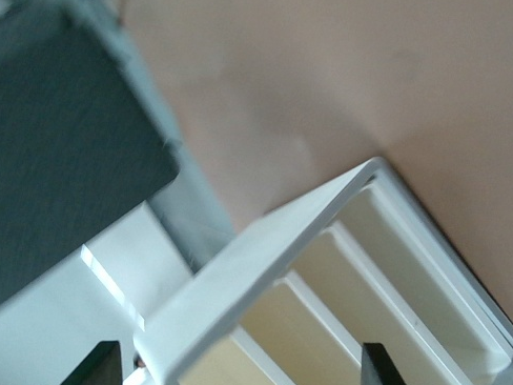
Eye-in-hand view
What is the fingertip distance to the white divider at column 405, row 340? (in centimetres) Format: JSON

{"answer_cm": 30.9}

